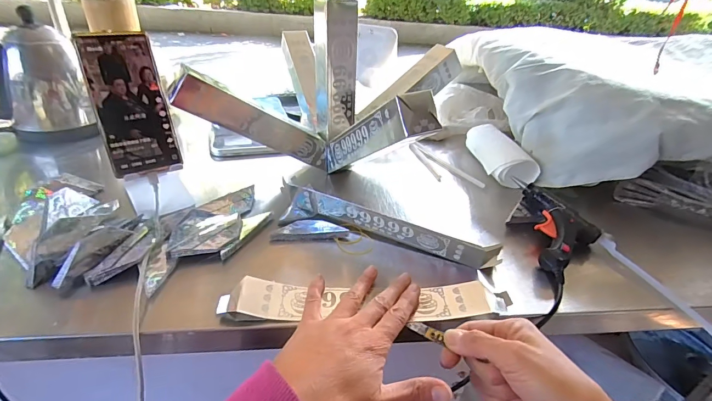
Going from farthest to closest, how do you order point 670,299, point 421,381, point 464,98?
point 464,98 → point 670,299 → point 421,381

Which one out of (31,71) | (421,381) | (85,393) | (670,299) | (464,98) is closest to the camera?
(421,381)

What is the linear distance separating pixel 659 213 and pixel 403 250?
15.60 inches

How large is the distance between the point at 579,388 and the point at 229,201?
15.12 inches

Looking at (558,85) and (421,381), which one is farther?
(558,85)

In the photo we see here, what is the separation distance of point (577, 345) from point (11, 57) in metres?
1.297

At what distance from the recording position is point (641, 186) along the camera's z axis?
0.516m

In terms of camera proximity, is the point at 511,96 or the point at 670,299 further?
the point at 511,96

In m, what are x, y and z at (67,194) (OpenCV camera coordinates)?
(-0.319, -0.006, 0.410)

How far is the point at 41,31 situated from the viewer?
1.729ft

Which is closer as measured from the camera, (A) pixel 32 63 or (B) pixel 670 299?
(B) pixel 670 299

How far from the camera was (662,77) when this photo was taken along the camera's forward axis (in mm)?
744

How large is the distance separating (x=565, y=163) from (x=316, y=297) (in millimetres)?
412

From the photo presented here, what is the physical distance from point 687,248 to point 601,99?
26.5 centimetres

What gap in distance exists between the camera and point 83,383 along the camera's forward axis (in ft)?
1.578

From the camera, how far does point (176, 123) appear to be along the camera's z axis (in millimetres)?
691

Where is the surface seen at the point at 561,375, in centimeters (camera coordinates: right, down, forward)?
(14.3, 12.1, 25.6)

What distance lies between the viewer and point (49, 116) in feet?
1.832

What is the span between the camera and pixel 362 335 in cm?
29.4

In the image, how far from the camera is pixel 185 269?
14.62 inches

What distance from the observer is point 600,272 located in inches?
17.29

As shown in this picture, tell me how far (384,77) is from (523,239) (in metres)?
0.500

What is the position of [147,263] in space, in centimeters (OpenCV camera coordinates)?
(-20.3, 6.2, 36.1)
